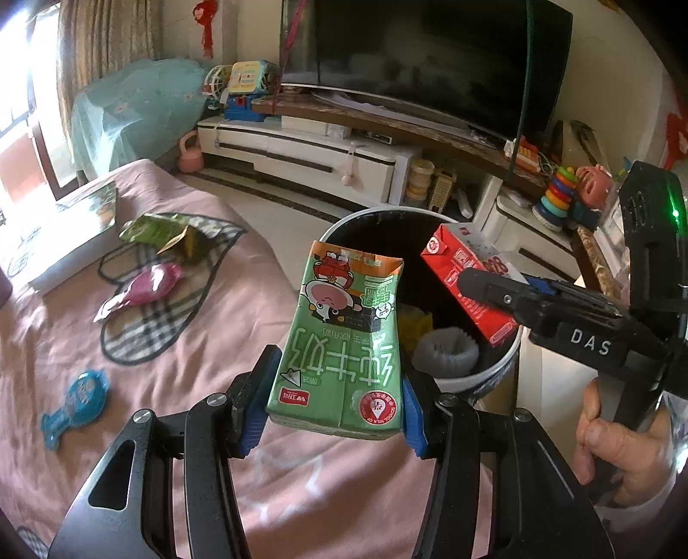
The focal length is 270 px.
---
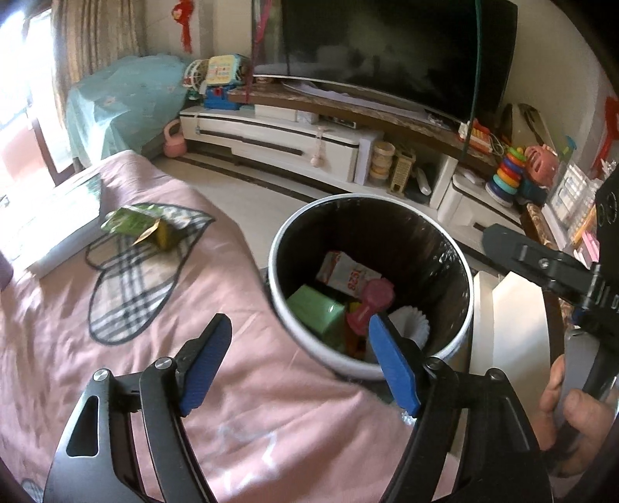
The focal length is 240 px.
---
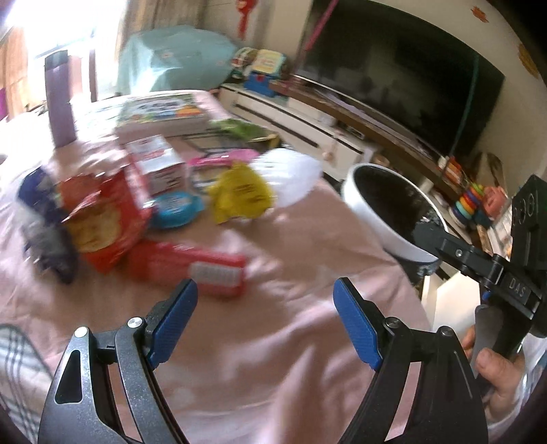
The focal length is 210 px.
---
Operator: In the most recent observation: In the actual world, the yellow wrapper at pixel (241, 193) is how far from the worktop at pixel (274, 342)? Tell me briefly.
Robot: That's roughly 127 mm.
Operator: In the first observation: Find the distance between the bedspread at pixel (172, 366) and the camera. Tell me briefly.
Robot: Looks like 173 mm.
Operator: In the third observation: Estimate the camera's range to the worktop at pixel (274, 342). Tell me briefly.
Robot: Looks like 136 mm.
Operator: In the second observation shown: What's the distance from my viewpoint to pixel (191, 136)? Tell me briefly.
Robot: It's 1304 mm away.
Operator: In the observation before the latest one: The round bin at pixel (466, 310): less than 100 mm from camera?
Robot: Nope.
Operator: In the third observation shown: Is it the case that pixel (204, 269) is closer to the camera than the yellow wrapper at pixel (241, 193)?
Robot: Yep.
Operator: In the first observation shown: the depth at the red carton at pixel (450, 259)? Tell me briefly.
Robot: The depth is 165 mm.
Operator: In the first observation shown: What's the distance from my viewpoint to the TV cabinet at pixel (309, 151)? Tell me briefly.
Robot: It's about 1023 mm away.
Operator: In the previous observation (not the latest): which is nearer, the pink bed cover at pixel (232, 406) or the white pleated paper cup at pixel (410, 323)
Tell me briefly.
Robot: Looks like the pink bed cover.
